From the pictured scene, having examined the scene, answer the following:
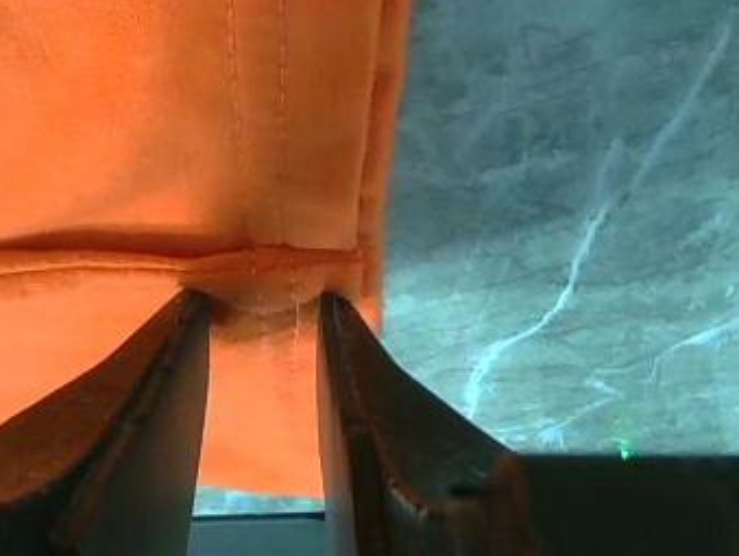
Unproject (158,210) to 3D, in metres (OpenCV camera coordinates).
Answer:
(-0.032, -0.010, 0.128)

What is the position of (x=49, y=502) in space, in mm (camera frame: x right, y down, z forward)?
(-23, 16, 62)

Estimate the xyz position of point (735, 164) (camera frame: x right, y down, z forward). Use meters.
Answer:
(0.050, -0.016, 0.120)

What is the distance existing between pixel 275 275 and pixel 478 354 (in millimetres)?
56

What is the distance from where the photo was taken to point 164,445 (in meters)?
0.105

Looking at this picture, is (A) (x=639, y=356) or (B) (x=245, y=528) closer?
(A) (x=639, y=356)

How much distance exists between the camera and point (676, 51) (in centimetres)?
10.1

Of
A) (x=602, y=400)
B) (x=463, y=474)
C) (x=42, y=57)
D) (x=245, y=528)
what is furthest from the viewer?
(x=245, y=528)

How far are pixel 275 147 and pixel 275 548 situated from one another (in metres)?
0.275

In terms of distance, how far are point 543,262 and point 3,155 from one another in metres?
0.087

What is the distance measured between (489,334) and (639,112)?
6.9 centimetres

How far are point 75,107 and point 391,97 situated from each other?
41mm

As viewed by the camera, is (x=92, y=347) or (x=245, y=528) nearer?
(x=92, y=347)

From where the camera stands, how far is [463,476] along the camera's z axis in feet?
0.244

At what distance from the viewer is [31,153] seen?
117 mm

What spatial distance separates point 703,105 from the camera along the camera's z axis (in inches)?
4.33

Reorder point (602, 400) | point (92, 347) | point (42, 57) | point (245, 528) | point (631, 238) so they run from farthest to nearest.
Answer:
point (245, 528) → point (602, 400) → point (92, 347) → point (631, 238) → point (42, 57)

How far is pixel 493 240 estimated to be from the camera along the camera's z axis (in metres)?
0.140

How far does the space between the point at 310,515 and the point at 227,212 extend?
0.671 ft

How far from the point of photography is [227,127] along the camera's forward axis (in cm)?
11.0

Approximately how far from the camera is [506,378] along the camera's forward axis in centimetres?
19.0

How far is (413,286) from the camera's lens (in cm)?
15.5

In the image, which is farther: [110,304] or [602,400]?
[602,400]
